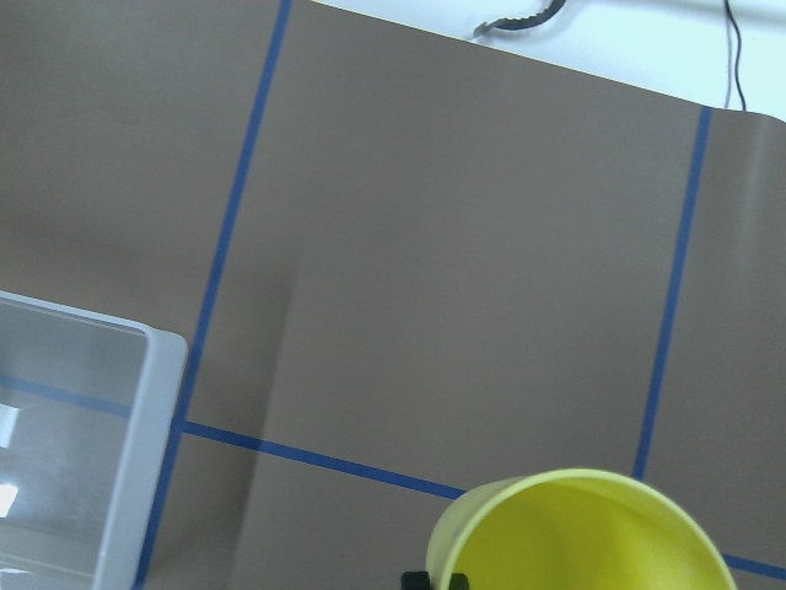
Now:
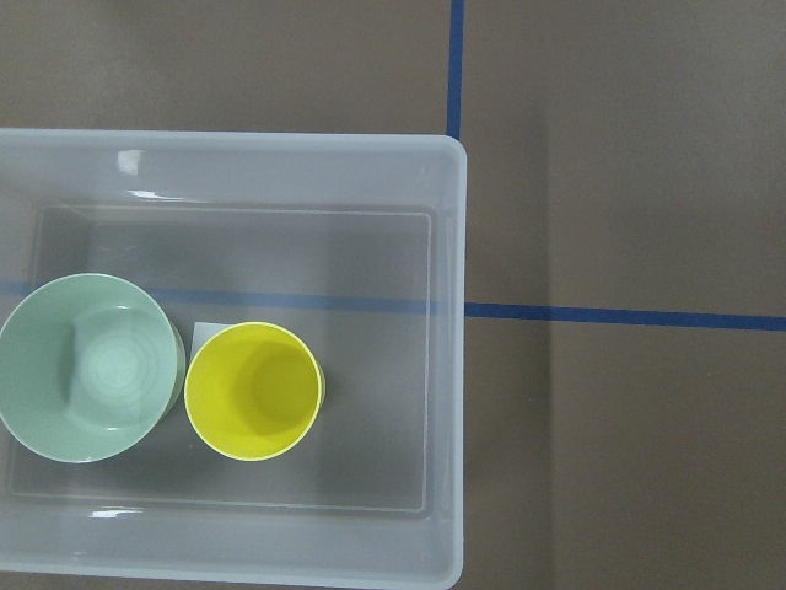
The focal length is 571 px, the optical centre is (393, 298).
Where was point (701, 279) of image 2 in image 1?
[386, 441]
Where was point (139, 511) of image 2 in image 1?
out of view
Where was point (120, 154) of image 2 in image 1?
out of view
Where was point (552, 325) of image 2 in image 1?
[258, 455]
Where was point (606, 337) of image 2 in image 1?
[298, 473]
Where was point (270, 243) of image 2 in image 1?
[44, 343]
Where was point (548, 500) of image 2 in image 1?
out of view
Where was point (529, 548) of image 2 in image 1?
out of view
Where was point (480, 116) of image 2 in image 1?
[241, 269]
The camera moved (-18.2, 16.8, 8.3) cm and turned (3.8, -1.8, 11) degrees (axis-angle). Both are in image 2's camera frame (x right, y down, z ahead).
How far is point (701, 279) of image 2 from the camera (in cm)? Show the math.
Match in image 1: (386, 441)
Lens distortion: small
Without the rotation = (386, 441) rotated by (-3.8, 1.8, -11) degrees = (436, 479)
Disparity in x = 436 - 701 = -265 px
Pixels from centre = 436 - 393 = 43 px
Depth = (focal length * move right - pixels from centre * move ahead) / disparity = (571 * (-18.2) - 43 * 8.3) / (-265) = (-10392.2 - 356.9) / (-265) = -10749.1 / (-265) = 40.6 cm
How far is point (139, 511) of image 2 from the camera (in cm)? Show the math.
Match in image 1: out of view, so can't triangulate
Estimated depth ≈ 39.4 cm
